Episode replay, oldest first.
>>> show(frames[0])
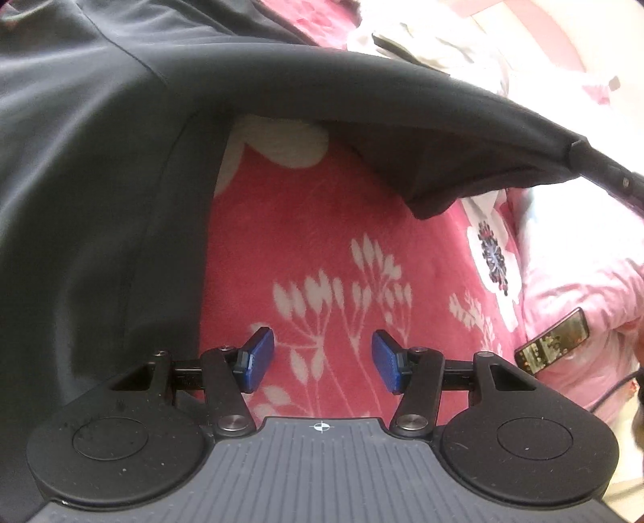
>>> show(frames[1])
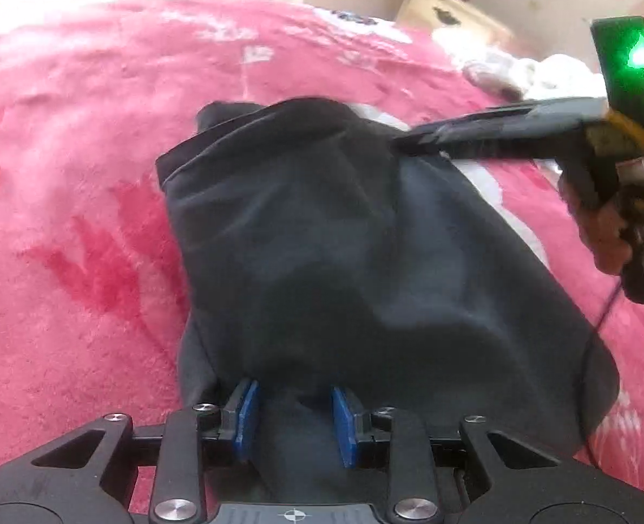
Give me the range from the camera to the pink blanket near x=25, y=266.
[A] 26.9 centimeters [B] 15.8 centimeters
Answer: [B] 15.8 centimeters
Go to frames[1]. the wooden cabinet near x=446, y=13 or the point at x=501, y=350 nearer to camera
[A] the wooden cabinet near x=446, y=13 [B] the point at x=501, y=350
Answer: [B] the point at x=501, y=350
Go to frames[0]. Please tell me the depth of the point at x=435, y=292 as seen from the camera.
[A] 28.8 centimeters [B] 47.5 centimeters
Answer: [A] 28.8 centimeters
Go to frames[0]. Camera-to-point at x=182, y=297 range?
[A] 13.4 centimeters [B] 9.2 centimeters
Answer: [A] 13.4 centimeters
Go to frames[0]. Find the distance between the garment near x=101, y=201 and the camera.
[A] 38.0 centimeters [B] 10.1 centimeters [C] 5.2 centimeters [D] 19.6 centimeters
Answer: [B] 10.1 centimeters
